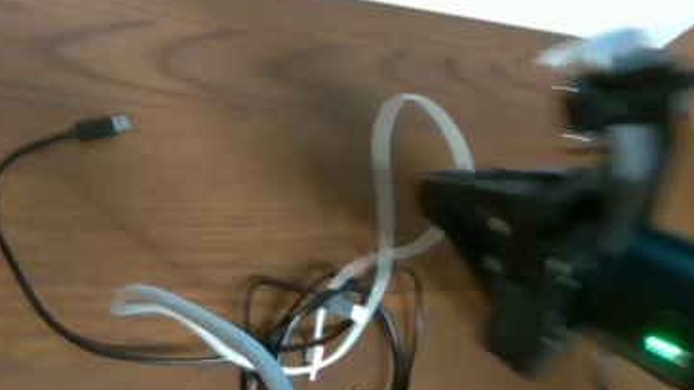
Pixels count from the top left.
**Quick one: depth of the spot at 375,59 in mm? No need to be exact. Number only.**
661

**How far away from the viewer does the spot at 563,373 sit in mm? No need to be exact. Number only.**
603

**please estimate depth for the spot at 670,31
(Unit: mm) No need to be exact. Number only.**
948

**Is the spot at 656,278 nearer the camera than the spot at 407,168, or is it the reverse?**
spot at 656,278

**Are the camera and the spot at 71,103 separated by more than 300 mm? (Y/N)**
Y

**how far is it the spot at 407,168 to the spot at 670,31
(Unit: mm) No need to be exact. Number only.**
584

**Is the spot at 312,58 out past 1000 mm from the camera? (Y/N)**
N

**Report the point-to-point distance between the spot at 656,278 and the spot at 375,59. (Unit: mm) No need to be exact. Number only.**
469

